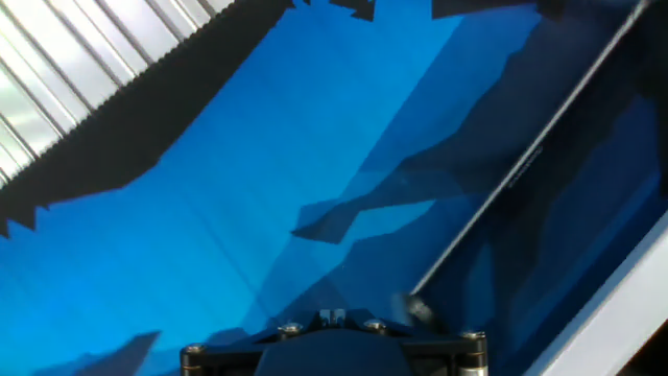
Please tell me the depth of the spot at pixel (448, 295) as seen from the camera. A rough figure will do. 49 centimeters
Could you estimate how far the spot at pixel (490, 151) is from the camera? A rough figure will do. 47 centimeters
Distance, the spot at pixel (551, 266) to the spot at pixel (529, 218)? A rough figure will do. 5 centimeters
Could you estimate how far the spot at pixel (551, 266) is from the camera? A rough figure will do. 48 centimeters
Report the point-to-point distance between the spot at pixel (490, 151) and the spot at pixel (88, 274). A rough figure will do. 44 centimeters
